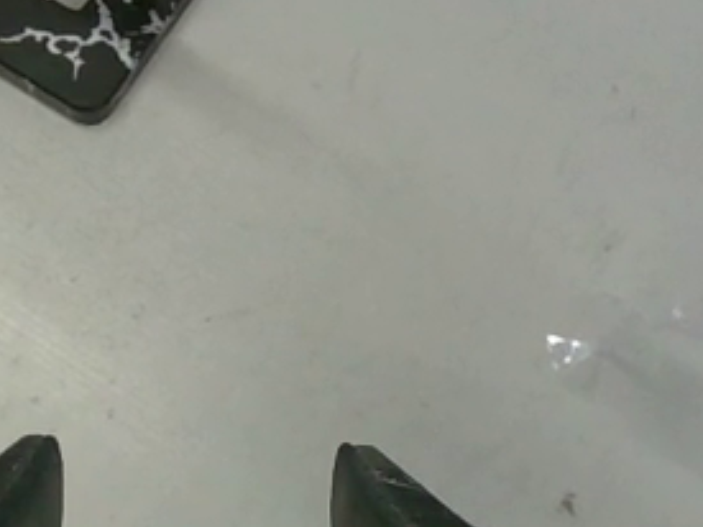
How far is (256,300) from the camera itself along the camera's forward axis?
51.6 cm

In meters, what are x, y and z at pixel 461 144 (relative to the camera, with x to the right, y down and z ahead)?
(0.058, -0.063, 0.563)

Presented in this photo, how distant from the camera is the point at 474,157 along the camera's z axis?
1.848ft

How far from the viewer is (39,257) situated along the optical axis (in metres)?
0.496

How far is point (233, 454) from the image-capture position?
0.493m

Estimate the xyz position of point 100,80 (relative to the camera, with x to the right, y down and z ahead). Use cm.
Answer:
(-12.8, -9.3, 50.8)

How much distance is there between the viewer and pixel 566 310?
552 mm

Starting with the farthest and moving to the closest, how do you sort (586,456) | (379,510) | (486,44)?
(486,44) > (586,456) > (379,510)

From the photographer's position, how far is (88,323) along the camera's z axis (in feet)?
1.617

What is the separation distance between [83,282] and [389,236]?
0.162 meters

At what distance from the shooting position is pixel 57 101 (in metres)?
0.503

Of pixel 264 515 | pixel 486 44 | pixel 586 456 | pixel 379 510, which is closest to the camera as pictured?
pixel 379 510

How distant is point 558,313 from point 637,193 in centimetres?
8.5

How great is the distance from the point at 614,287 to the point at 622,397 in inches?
2.33

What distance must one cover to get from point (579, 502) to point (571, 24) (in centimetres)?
26.6

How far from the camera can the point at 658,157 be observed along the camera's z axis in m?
0.588

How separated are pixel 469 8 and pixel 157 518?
1.073 feet

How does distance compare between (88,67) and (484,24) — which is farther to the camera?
(484,24)

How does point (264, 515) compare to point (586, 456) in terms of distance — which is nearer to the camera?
point (264, 515)

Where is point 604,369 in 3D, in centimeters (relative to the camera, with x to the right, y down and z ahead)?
(13.1, 5.7, 54.8)

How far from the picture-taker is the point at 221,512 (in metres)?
0.484

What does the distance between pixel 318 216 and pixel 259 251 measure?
3.7 centimetres

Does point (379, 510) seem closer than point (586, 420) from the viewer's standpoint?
Yes
